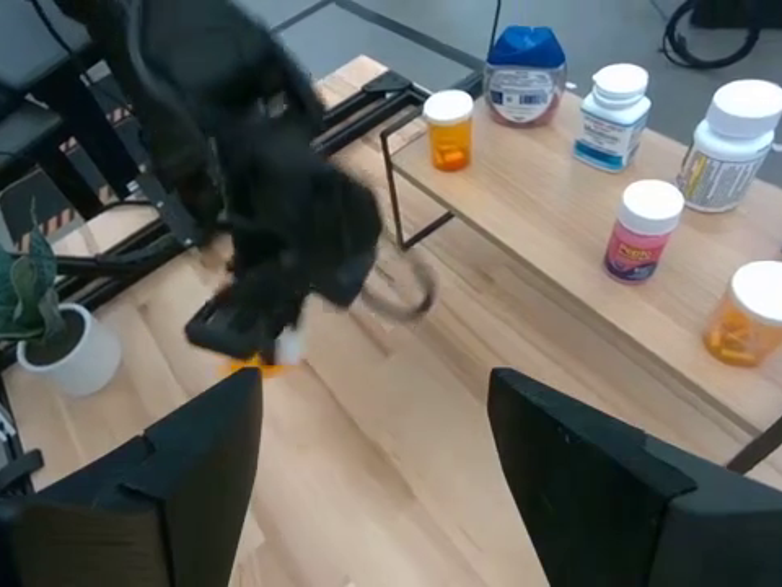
1. If the picture were rotated 90 degrees to the left, would the white cap @ (750, 100) sit above or below the blue-lidded bottle @ (525, 70)?
Above
2. Compared with the left side of the image, does the right side show more or less of the white cap @ (750, 100)?
More
3. If the arm picks up the blue-lidded bottle @ (525, 70) and sets it down on the pink bottle @ (652, 198), is its sideways motion in the image rightward?
Yes
